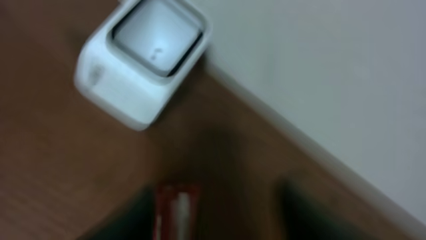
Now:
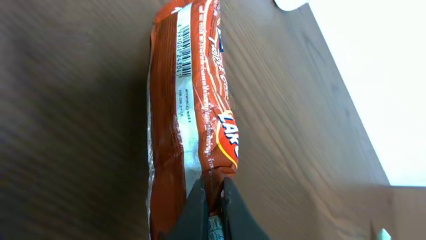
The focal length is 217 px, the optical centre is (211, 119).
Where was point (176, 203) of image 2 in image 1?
moved
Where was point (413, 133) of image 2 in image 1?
out of view
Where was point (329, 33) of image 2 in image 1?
[267, 101]
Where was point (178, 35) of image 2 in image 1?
out of view
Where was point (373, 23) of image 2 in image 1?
[311, 84]
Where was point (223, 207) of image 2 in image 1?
on the gripper
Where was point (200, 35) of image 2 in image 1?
out of view
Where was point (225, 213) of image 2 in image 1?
on the gripper
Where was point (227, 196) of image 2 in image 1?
on the gripper
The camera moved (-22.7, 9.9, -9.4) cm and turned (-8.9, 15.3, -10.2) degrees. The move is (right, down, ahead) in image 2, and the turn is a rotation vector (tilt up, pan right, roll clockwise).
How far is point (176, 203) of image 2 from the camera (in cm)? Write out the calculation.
Match in image 1: it moved, so can't triangulate
Depth ≈ 9.0 cm
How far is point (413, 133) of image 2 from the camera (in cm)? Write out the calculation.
Match in image 1: out of view, so can't triangulate
Depth ≈ 50.8 cm
